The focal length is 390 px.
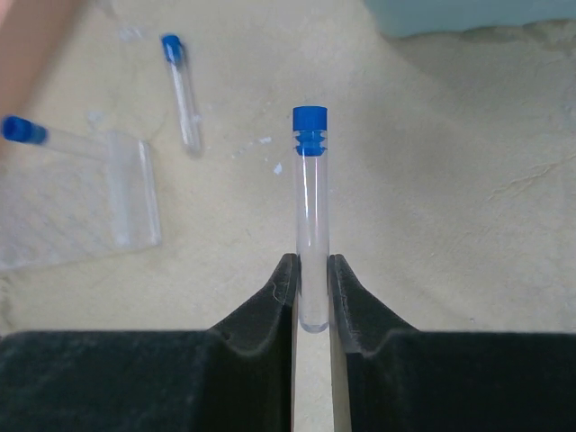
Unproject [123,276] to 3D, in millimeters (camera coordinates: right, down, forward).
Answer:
(-118, 44, 291)

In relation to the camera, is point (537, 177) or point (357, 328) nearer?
point (357, 328)

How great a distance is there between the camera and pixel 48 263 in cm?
30.8

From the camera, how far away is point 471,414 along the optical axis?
0.095 ft

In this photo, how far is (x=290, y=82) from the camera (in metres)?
0.263

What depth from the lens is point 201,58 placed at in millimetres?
282

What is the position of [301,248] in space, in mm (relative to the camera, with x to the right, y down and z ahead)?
(5, 13, 149)

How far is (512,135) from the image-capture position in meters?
0.222

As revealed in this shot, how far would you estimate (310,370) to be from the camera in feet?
0.816

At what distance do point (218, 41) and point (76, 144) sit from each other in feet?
0.381

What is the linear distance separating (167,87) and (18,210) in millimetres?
154

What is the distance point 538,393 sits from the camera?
0.029 meters

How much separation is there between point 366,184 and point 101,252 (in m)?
0.199

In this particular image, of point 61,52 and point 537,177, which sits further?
point 61,52

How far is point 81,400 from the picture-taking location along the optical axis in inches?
1.27

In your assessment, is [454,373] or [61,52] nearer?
[454,373]

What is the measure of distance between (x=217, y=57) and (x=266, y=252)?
141 millimetres

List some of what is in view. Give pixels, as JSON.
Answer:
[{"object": "clear blue-capped tube", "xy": [311, 181]}, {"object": "flat clear rack", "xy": [56, 216]}]
